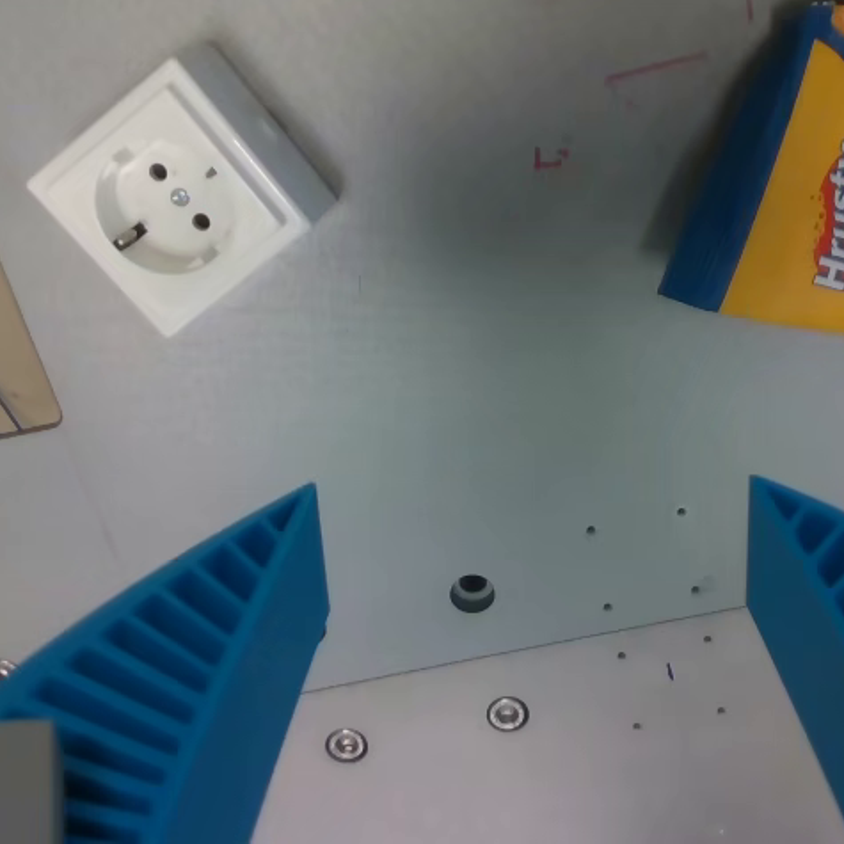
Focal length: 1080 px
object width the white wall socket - 7.1 centimetres
